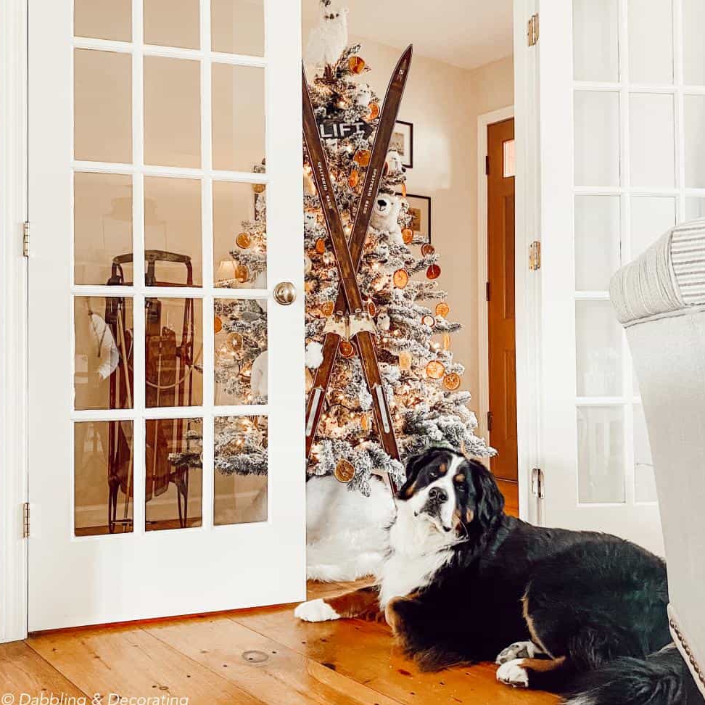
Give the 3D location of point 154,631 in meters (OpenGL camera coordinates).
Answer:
(-0.55, -0.78, -2.40)

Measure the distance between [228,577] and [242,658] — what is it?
43 cm

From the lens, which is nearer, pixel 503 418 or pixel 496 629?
pixel 496 629

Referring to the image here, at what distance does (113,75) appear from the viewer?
2.50 metres

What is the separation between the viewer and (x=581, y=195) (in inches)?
116

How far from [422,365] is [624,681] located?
199 cm

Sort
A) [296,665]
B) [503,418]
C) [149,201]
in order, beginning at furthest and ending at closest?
[503,418], [149,201], [296,665]

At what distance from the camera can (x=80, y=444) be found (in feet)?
8.03

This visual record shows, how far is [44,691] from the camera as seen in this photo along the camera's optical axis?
6.47 ft

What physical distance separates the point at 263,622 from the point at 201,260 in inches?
42.9

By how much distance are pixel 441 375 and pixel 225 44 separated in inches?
67.0

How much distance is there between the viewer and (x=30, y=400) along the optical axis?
2.39 m

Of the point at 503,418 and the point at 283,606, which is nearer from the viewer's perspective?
the point at 283,606

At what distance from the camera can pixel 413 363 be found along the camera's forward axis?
370 centimetres

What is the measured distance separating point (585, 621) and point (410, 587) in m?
0.54

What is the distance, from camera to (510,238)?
5625 mm

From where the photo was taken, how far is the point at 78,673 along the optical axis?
82.0 inches

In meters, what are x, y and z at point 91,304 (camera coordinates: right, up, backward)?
(-0.76, 0.14, -2.49)

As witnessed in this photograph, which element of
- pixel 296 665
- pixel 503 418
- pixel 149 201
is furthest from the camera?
pixel 503 418

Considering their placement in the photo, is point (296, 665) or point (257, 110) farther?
point (257, 110)

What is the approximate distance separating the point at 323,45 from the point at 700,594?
303cm

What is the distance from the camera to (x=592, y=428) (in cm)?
295

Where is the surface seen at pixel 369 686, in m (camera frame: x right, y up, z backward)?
(0.04, -0.78, -1.99)
